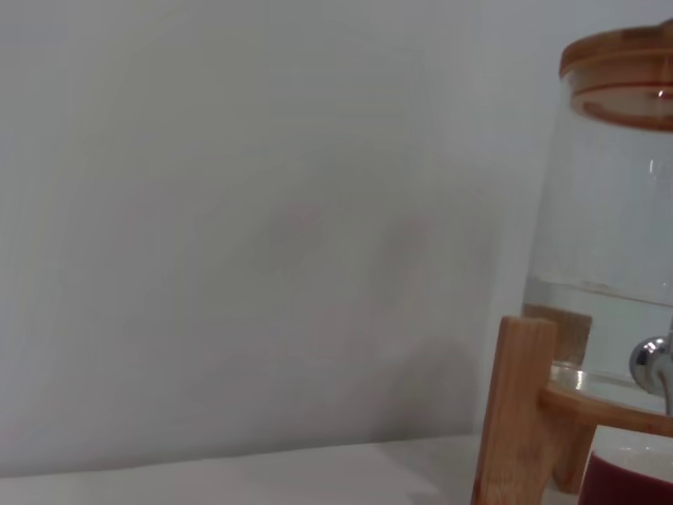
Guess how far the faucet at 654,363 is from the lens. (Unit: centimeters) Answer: about 34.8 cm
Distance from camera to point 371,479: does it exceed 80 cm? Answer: no
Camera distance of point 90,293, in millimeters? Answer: about 413 mm
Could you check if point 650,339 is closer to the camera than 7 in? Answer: no
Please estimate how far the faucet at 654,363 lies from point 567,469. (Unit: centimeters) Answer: about 17.7 cm
